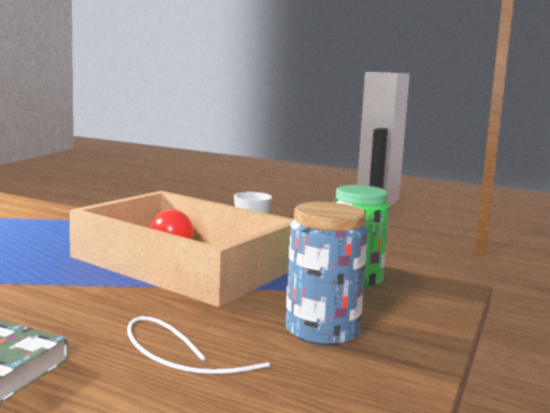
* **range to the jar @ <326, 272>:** 0.65 m
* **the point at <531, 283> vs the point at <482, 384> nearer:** the point at <482, 384>
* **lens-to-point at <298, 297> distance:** 0.67 m
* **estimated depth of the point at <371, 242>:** 0.83 m
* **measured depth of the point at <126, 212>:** 0.98 m
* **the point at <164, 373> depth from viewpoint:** 0.59 m
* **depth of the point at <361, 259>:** 0.66 m
